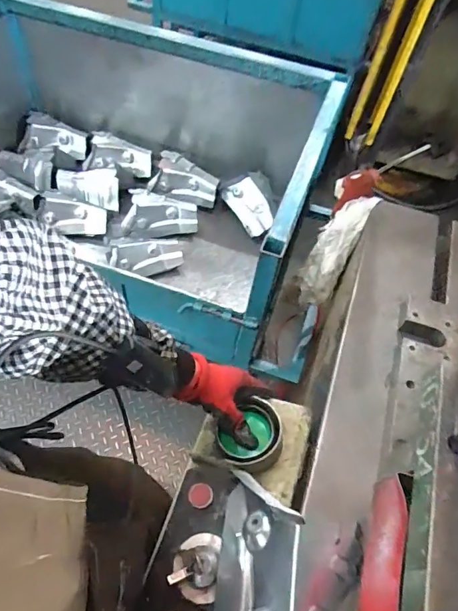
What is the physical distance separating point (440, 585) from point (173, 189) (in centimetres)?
121.3

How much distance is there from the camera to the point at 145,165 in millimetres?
1389

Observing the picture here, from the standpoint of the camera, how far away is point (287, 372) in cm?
107.5

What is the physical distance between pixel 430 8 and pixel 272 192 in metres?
0.806

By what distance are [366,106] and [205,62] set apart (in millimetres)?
622

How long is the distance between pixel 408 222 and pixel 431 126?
2.086 metres

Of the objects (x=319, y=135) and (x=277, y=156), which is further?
(x=277, y=156)

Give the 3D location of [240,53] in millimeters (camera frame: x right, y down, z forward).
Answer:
(27, -638, 1179)

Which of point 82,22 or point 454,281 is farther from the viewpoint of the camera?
point 82,22

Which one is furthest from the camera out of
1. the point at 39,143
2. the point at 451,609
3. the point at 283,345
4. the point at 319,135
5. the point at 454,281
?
the point at 283,345

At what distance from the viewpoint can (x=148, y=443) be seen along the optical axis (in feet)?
4.117

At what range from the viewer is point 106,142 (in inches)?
54.13

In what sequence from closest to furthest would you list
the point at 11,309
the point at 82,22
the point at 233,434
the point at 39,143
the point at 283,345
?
1. the point at 11,309
2. the point at 233,434
3. the point at 82,22
4. the point at 39,143
5. the point at 283,345

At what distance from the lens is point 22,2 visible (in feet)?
3.763

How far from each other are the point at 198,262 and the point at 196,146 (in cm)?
57.0

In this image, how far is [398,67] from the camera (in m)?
0.710

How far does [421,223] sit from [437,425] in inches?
16.89

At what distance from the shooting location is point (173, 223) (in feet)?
4.167

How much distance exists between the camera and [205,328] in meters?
1.007

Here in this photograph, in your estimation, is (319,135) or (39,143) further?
(39,143)

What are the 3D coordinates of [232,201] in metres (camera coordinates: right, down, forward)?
(0.009, -0.304, 1.340)

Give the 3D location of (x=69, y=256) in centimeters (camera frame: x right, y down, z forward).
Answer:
(-12.5, -3.6, 33.9)

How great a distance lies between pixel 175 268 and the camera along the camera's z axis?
1211 mm
